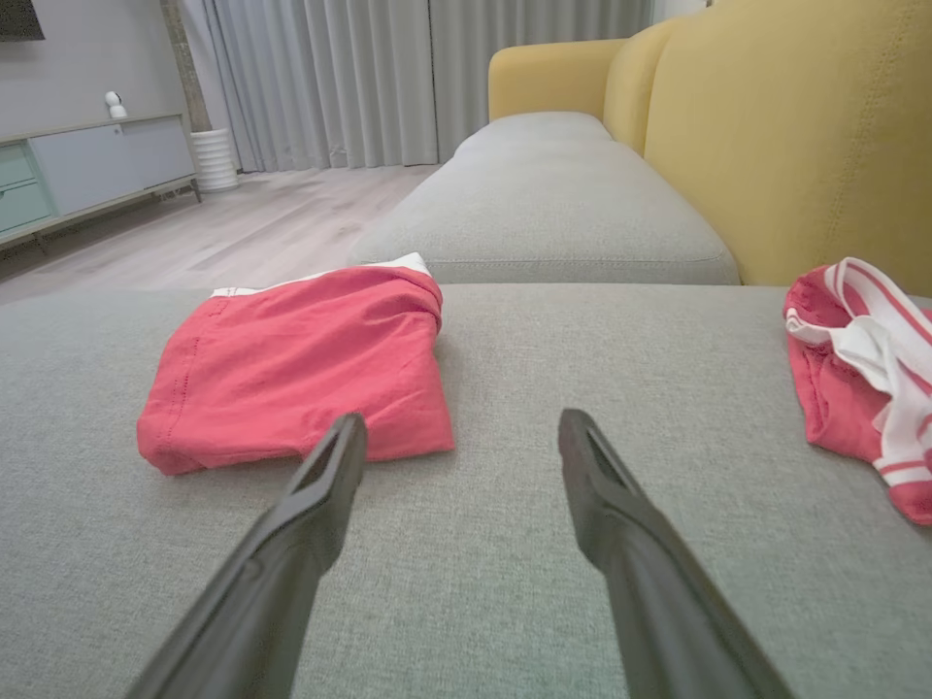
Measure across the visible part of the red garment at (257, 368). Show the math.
Real size ~ 14.9 cm
Edges: (156, 377), (432, 354)
Apparent size = sqrt((432 - 156)**2 + (377 - 354)**2) = 277 px
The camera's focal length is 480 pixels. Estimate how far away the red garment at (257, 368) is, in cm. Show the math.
Distance from the camera = focal length * real size / apparent size = 480 * 14.9 / 277 = 25.8 cm
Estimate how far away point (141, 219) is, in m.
2.703
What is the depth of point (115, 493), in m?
0.236
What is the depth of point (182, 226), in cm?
246.3
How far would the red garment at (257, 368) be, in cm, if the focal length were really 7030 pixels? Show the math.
Distance from the camera = focal length * real size / apparent size = 7030 * 14.9 / 277 = 378.1 cm
